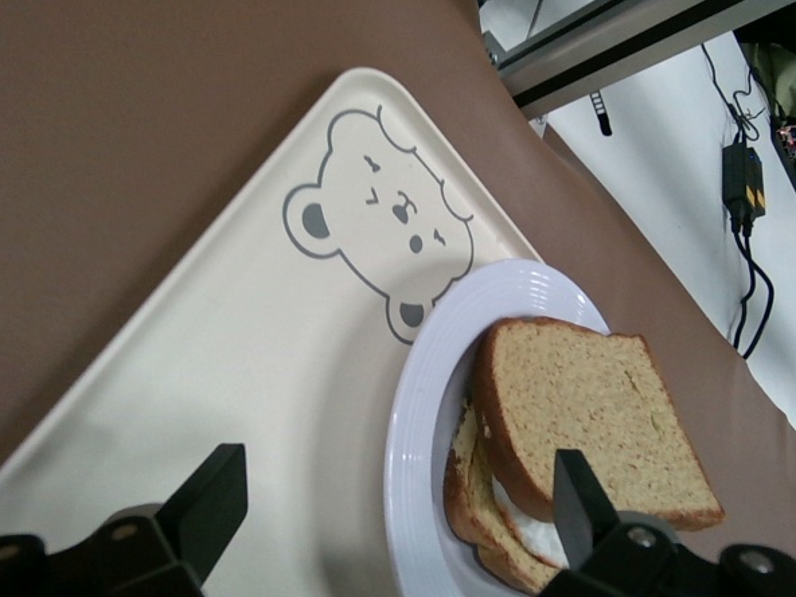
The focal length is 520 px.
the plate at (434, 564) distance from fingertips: 7 cm
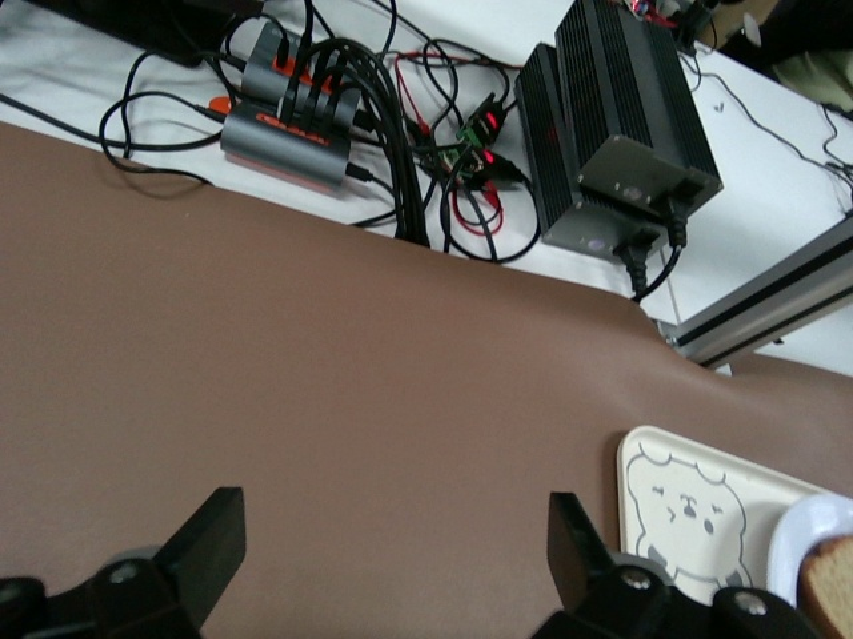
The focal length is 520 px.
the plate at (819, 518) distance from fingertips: 39 cm
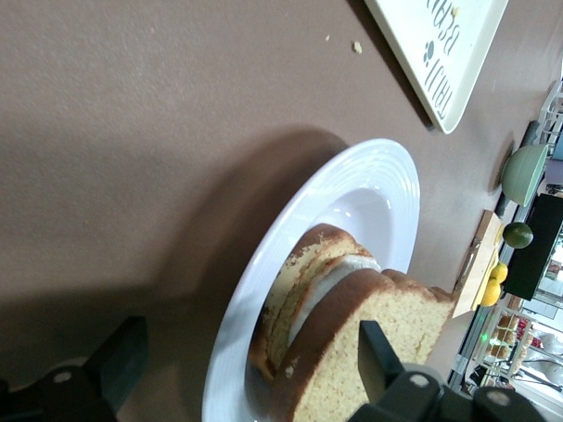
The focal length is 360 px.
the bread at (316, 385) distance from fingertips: 4 cm
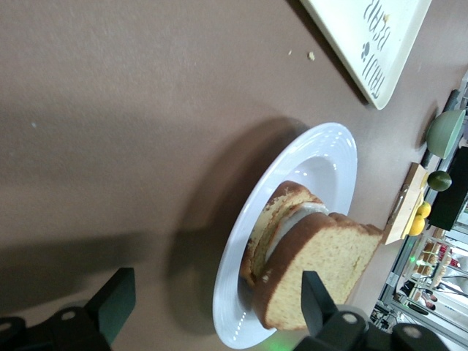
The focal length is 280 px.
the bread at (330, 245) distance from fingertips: 11 cm
